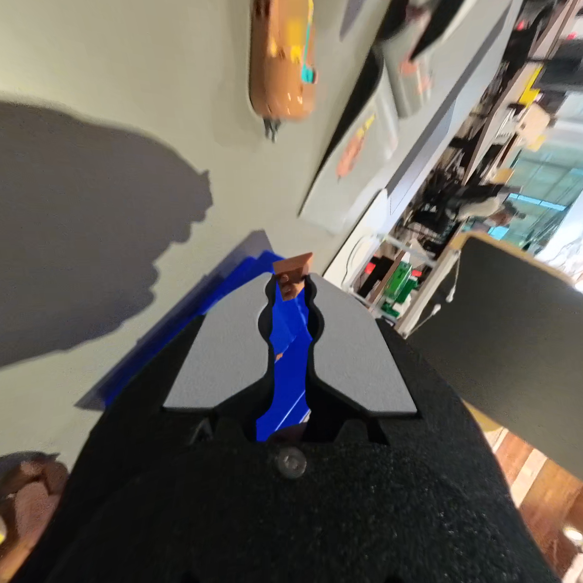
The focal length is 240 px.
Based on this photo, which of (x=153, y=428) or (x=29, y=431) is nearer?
(x=153, y=428)

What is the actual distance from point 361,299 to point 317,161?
113.1 centimetres

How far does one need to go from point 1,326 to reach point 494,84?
19.483 feet

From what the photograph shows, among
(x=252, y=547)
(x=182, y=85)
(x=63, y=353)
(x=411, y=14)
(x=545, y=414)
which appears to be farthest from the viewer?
(x=545, y=414)

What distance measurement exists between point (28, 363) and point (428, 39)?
34.7 cm

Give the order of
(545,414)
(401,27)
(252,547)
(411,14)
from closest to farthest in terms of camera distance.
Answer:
(252,547)
(411,14)
(401,27)
(545,414)

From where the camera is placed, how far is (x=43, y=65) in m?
0.104

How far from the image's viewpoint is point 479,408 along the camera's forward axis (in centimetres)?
43.9

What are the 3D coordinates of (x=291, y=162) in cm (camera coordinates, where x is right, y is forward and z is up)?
(0.0, 24.4, 12.9)

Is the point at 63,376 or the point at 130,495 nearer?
the point at 130,495

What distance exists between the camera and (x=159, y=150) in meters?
0.152

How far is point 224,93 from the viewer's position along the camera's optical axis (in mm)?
165

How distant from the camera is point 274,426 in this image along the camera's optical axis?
1.358ft

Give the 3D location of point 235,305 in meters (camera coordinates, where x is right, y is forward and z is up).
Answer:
(-0.023, 0.101, -0.006)

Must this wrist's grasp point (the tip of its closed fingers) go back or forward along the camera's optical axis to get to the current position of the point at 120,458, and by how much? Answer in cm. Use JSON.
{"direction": "back", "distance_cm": 9.1}

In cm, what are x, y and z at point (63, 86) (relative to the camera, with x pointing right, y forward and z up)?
(-10.3, 11.1, 9.3)

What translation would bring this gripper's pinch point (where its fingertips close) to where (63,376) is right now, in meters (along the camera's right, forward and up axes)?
(-0.162, 0.030, -0.069)

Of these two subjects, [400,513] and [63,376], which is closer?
[400,513]

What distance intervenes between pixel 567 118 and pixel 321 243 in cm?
716.4

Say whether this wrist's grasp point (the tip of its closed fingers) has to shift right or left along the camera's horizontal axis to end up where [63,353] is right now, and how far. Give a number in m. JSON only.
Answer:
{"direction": "left", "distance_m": 0.155}

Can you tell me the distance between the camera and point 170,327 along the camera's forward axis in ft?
0.749

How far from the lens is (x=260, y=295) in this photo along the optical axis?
10.8cm

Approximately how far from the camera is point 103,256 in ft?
0.514

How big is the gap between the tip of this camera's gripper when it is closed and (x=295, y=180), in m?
0.160

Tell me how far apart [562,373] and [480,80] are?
0.667 meters

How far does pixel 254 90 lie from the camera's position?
0.172m

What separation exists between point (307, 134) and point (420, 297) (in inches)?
14.74
